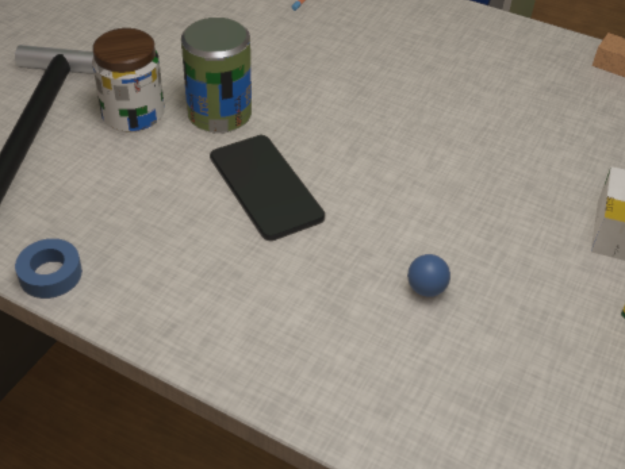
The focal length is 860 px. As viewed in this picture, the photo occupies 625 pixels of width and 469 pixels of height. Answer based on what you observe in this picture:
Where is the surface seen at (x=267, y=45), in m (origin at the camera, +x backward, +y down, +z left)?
(-1.089, -0.241, 0.058)

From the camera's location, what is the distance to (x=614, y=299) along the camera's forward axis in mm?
823

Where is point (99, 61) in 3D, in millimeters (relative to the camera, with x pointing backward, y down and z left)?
(-901, -183, 225)

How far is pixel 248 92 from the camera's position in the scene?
0.950 metres

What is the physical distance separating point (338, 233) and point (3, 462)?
3.700 ft

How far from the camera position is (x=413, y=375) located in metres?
0.757

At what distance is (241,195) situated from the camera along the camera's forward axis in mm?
890

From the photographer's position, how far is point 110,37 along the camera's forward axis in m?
0.922

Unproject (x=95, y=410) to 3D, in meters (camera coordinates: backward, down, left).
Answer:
(-1.778, 0.360, 0.445)

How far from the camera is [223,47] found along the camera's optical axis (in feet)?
2.933

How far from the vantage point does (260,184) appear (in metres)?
0.902

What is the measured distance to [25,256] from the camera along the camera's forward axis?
80.9 cm

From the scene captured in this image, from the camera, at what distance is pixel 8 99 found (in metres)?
0.998
